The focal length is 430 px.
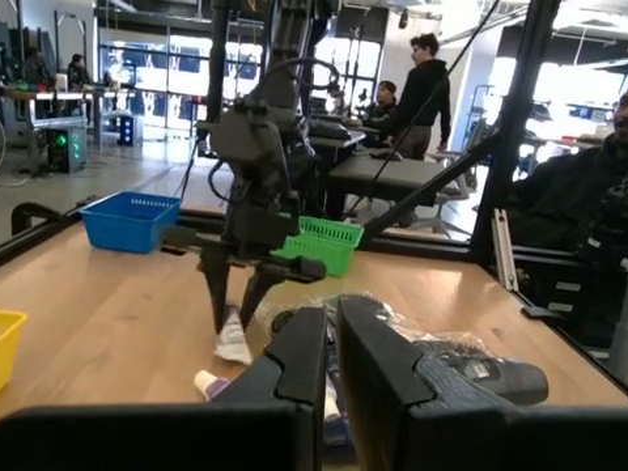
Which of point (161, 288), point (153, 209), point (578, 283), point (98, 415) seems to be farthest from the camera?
point (578, 283)

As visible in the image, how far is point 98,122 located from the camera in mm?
4402

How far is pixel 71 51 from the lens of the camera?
4.162m

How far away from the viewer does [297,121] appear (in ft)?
1.593

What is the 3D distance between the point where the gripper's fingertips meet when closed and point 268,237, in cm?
30.5

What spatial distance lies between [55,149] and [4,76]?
75.2 centimetres

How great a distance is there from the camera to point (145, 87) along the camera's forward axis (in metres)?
4.387

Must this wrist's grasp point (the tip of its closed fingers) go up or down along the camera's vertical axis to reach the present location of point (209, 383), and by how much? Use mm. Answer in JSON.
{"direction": "down", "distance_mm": 101}

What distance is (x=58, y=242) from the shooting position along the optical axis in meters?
0.616

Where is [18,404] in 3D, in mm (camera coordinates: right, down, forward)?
(-228, 131, 309)

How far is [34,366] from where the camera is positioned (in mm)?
353

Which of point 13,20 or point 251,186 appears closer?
point 251,186

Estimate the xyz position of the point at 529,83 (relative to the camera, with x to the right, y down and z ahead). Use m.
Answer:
(0.345, -0.245, 0.702)

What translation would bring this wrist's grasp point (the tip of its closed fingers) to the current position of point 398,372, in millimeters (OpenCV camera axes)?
(10, 2, -41)

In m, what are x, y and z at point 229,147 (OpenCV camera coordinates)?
(-0.080, -0.083, 0.395)

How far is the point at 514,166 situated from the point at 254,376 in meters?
0.781

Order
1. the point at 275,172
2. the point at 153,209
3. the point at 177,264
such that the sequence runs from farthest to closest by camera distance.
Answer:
the point at 153,209 → the point at 177,264 → the point at 275,172

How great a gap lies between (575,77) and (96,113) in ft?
15.798

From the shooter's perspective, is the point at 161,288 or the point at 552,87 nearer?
the point at 161,288

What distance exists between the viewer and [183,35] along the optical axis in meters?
4.296

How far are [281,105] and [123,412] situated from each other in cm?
48.4

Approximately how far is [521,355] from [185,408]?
54.5cm

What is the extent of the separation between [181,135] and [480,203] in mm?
4218

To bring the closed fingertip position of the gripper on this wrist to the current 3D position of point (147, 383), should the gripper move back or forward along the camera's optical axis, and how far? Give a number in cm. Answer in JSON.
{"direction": "forward", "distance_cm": 24.7}

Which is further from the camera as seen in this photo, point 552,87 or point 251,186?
point 552,87

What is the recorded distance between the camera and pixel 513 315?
60.4 centimetres

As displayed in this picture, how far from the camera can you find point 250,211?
408mm
